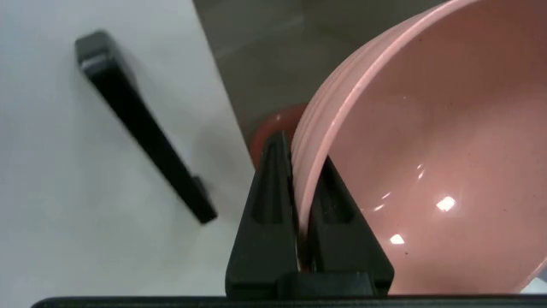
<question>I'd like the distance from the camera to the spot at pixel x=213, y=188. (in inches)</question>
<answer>7.1 inches</answer>
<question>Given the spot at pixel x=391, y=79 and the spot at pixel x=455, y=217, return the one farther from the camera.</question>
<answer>the spot at pixel x=455, y=217</answer>
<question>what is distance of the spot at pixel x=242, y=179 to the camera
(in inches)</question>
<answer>7.5 inches</answer>
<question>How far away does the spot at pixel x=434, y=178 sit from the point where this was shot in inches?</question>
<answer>6.9 inches</answer>
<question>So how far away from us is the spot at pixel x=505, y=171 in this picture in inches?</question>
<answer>6.2 inches</answer>
